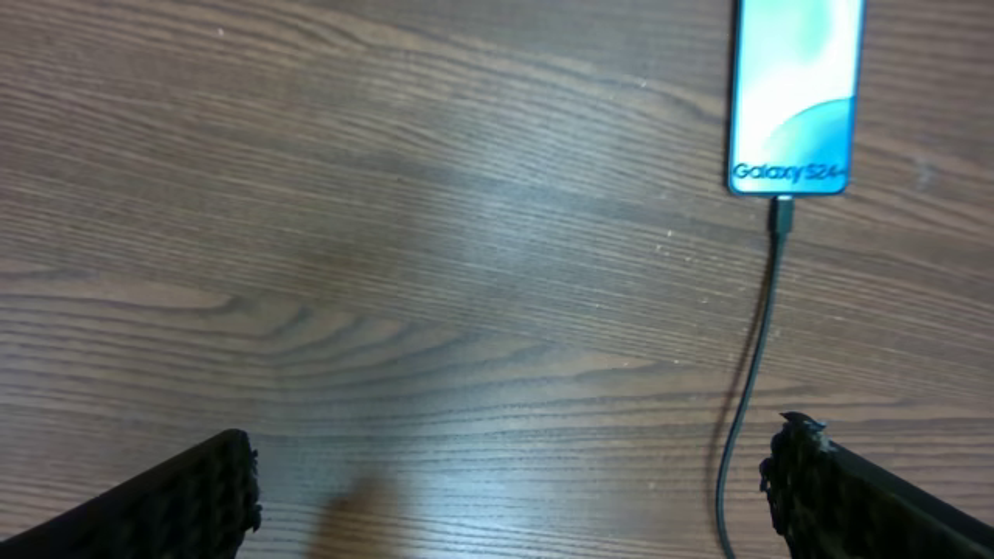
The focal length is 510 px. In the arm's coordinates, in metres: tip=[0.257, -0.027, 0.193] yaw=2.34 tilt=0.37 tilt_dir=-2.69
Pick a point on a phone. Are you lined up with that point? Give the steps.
Phone: pixel (799, 39)
Spot straight below the gripper: (454, 299)
Offset right in the picture ≈ 0.198 m
Offset up in the picture ≈ 0.154 m
Picture right, in the arm's axes = (cos(yaw), sin(yaw)) = (cos(2.34), sin(2.34)) = (-0.696, 0.718)
Picture up, in the arm's axes = (-sin(yaw), cos(yaw)) = (-0.718, -0.696)
Move = offset right × picture right + offset up × picture up = 0.198 × (-0.696, 0.718) + 0.154 × (-0.718, -0.696) = (-0.248, 0.035) m
Goal = tip + move = (0.257, -0.027) + (-0.248, 0.035) = (0.009, 0.008) m
Length of the move = √((-0.248)² + 0.035²) = 0.250 m
Lined up (within 0.02 m)? 0.250 ≥ 0.02, so no
